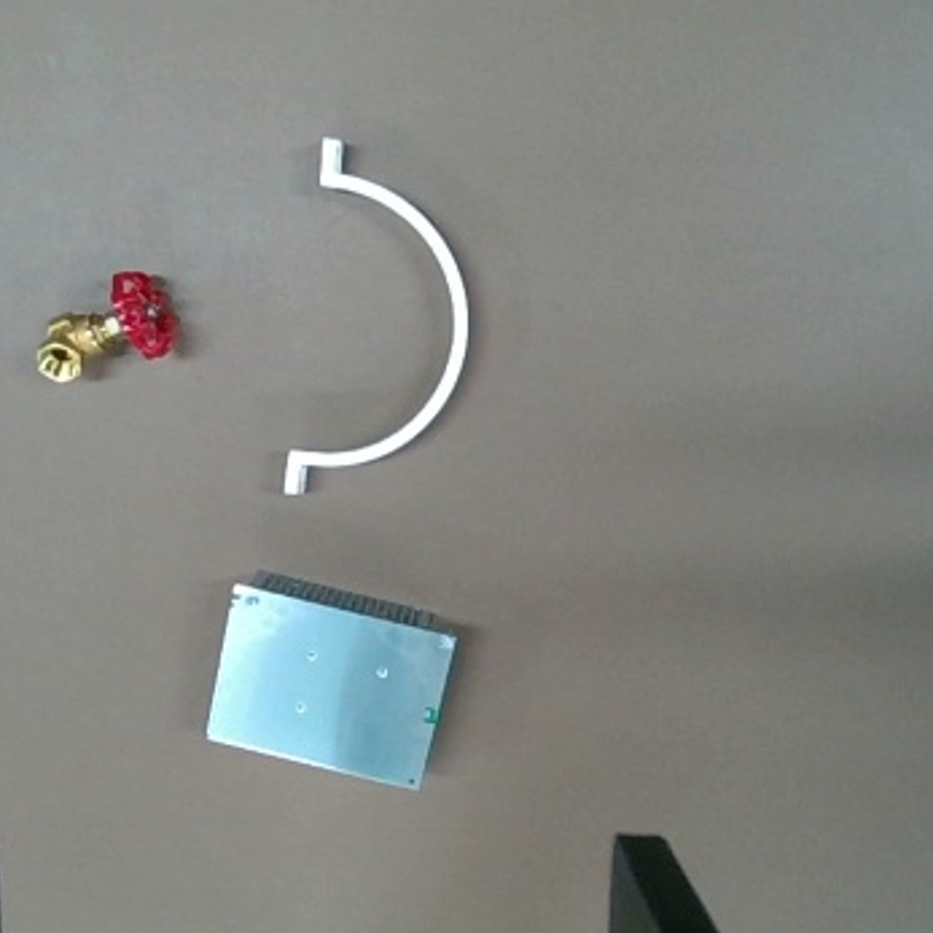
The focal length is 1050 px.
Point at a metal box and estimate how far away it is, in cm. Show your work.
Position in the image: (334, 676)
Edges: (223, 652), (443, 706)
Apparent span = sqrt((443 - 223)**2 + (706 - 652)**2) = 227 px
Real span ~ 13.1 cm
Depth = focal length * real span / apparent span = 1050 * 13.1 / 227 = 60.6 cm
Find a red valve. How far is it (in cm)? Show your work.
Position in the image: (135, 297)
Edges: (125, 273), (164, 352)
Apparent span = sqrt((164 - 125)**2 + (352 - 273)**2) = 88 px
Real span ~ 4.8 cm
Depth = focal length * real span / apparent span = 1050 * 4.8 / 88 = 57.3 cm
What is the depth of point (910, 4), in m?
0.540
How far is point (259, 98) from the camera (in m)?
0.581
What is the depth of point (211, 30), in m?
0.576
